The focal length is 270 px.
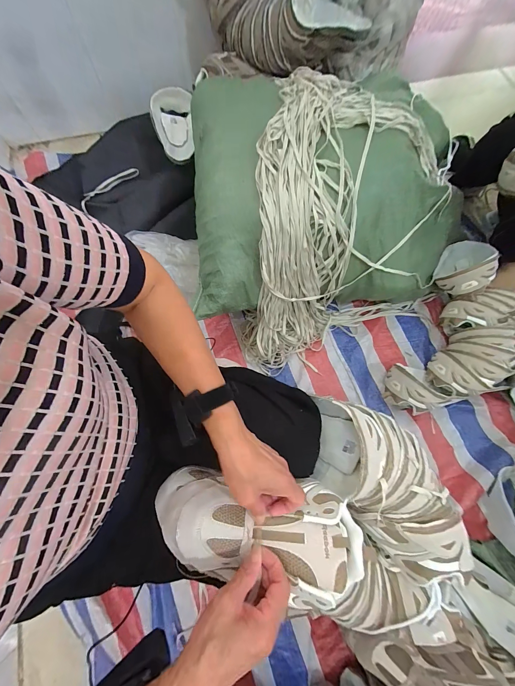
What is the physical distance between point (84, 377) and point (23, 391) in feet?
0.158

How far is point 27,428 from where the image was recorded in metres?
0.179

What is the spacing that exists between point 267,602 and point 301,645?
1.803ft

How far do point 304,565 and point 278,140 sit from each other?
722 mm

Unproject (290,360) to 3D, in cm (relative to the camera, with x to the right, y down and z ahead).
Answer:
(10.0, 5.2, 82.1)

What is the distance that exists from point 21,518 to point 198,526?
0.637ft

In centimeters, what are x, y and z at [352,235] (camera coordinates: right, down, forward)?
(20.0, -22.6, 57.1)

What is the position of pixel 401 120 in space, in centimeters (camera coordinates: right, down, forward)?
(29.3, -45.5, 55.3)

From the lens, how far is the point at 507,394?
2.555 feet

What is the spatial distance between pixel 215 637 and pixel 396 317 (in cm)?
85.6

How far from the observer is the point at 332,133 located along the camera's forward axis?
1.844 ft

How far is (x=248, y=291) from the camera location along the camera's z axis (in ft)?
2.175

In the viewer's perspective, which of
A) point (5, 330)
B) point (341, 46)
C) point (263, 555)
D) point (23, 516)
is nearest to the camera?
point (5, 330)

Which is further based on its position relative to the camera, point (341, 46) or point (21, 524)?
point (341, 46)

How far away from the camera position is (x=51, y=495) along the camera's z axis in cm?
21.2

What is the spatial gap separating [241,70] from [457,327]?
95.0 centimetres

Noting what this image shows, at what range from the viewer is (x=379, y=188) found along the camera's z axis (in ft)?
1.893

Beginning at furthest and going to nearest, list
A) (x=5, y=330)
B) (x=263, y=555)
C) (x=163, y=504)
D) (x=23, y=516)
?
(x=163, y=504) > (x=263, y=555) > (x=23, y=516) > (x=5, y=330)

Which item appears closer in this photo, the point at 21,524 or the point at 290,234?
the point at 21,524

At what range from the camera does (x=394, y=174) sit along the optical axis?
0.569 m

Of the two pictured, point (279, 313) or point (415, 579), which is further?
point (279, 313)

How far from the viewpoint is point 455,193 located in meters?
0.741

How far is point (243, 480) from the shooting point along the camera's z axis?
29.6cm
